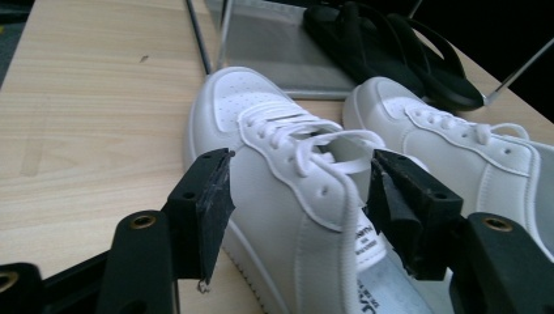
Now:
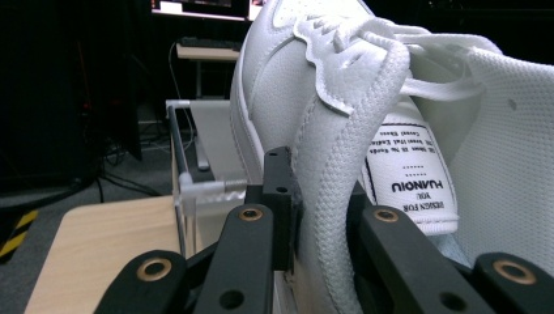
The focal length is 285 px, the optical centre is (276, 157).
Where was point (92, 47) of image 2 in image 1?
out of view
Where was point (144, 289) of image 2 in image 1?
on the gripper
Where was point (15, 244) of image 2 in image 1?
out of view
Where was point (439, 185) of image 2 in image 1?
moved
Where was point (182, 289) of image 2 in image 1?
on the gripper
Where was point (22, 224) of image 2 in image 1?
out of view
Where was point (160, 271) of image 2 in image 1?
on the gripper
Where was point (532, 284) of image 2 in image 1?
on the gripper
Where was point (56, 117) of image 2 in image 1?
out of view
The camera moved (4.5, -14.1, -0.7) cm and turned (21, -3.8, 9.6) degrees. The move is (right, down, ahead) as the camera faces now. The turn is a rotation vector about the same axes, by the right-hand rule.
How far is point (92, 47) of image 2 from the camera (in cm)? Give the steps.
Match in image 1: out of view, so can't triangulate
Depth ≈ 168.7 cm
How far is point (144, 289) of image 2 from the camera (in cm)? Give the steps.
Match in image 1: it moves with the camera, so can't triangulate
Depth ≈ 5.2 cm
